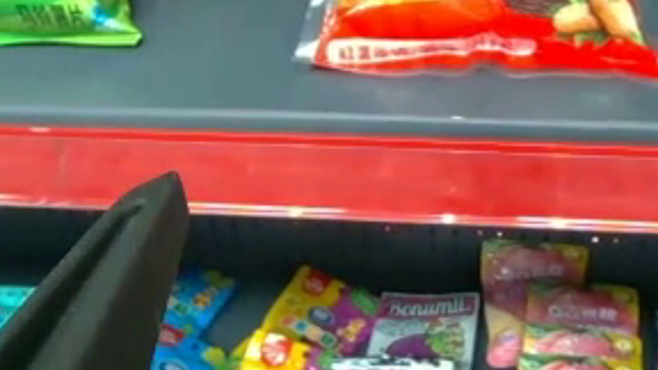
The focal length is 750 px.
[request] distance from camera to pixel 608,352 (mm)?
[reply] 655 millimetres
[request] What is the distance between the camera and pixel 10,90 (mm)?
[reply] 404 millimetres
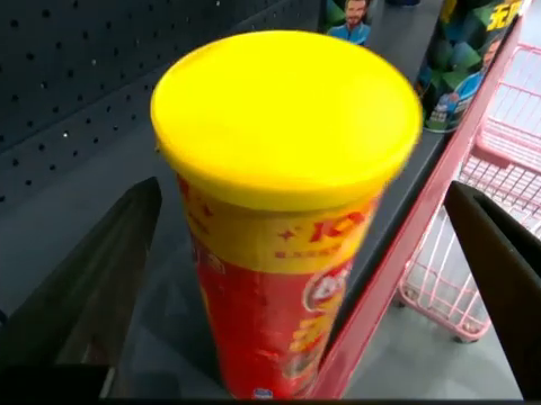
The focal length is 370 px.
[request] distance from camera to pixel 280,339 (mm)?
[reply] 146 millimetres
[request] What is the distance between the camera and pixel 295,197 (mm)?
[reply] 84 millimetres
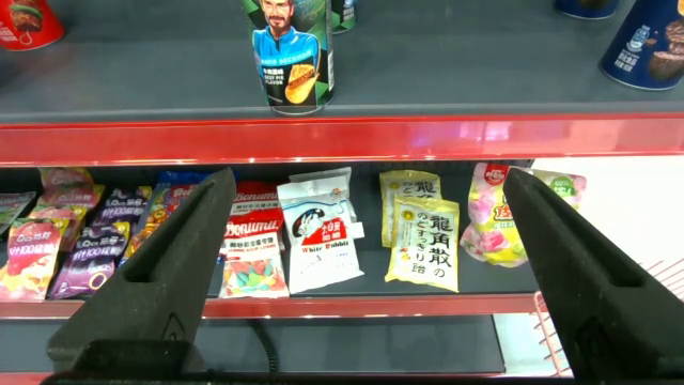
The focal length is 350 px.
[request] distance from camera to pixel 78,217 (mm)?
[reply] 731 millimetres
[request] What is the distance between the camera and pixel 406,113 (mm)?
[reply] 311 millimetres
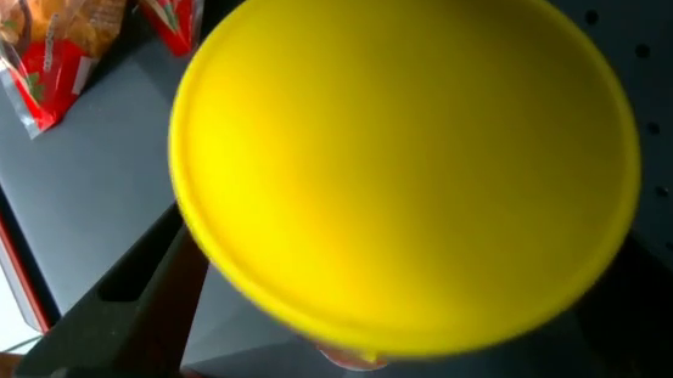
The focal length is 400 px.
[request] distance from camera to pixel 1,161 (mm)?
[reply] 312 millimetres
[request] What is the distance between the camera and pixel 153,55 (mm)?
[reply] 363 millimetres
